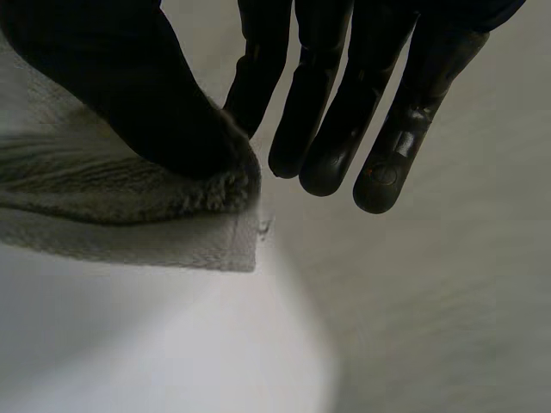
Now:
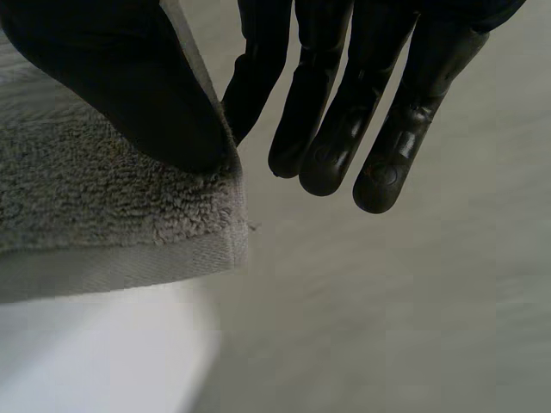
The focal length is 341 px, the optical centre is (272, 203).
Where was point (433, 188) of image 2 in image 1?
[534, 207]
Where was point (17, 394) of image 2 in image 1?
out of view
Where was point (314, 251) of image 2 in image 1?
[403, 284]
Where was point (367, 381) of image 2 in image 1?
out of view
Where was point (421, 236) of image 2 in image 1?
[526, 260]
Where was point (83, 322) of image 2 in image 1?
[190, 377]
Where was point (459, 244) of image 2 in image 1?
out of view
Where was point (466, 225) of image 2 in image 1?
out of view
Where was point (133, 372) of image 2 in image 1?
out of view
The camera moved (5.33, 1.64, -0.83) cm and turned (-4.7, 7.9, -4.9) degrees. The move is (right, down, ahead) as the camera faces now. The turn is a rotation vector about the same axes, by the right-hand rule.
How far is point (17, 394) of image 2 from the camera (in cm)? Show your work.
Same point in image 1: out of view, so can't triangulate
Depth by eye: about 28.0 cm
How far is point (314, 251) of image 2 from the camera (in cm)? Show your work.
Same point in image 1: (403, 284)
Lens distortion: small
Without the rotation = (403, 284) rotated by (4.7, -7.9, 4.9) degrees = (344, 261)
Shift in x = 344 - 314 = 30 px
Pixels from centre = 344 - 272 = 72 px
Depth = (focal length * move right - pixels from centre * move ahead) / shift = (341 * 5.33 - 72 * (-0.83)) / 30 = (1817.53 - (-59.76)) / 30 = 1877.29 / 30 = 62.6 cm
